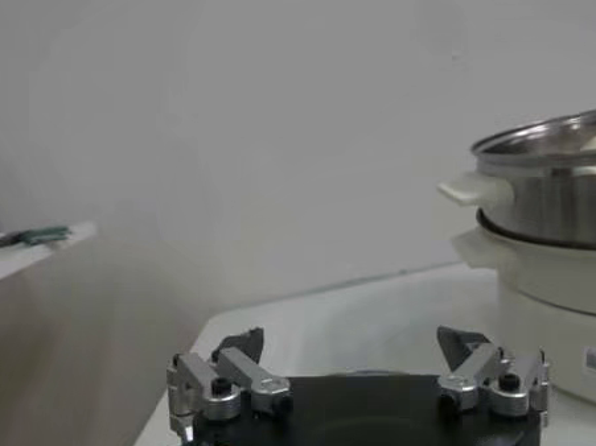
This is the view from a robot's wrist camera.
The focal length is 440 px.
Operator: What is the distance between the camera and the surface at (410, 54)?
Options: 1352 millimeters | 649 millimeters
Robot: 649 millimeters
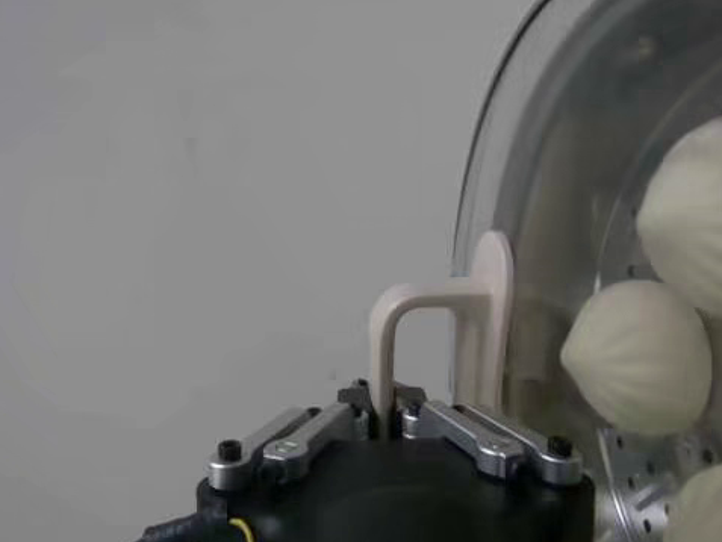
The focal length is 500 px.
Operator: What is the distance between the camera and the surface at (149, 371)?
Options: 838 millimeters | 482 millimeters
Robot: 482 millimeters
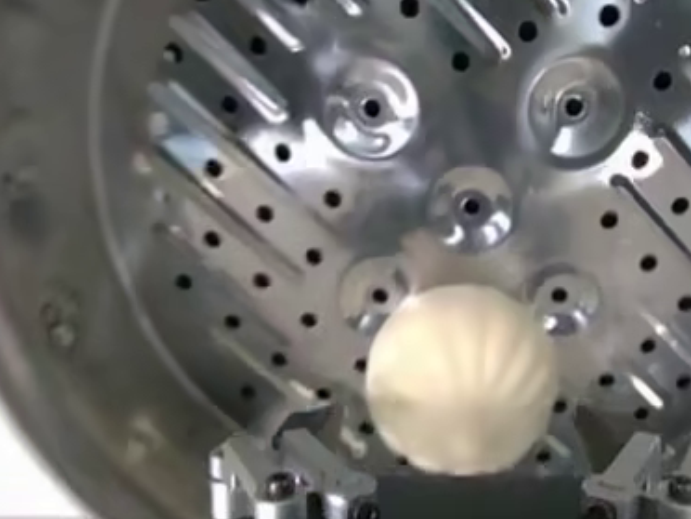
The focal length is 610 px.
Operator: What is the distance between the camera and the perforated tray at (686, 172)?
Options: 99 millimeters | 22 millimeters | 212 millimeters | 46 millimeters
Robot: 212 millimeters
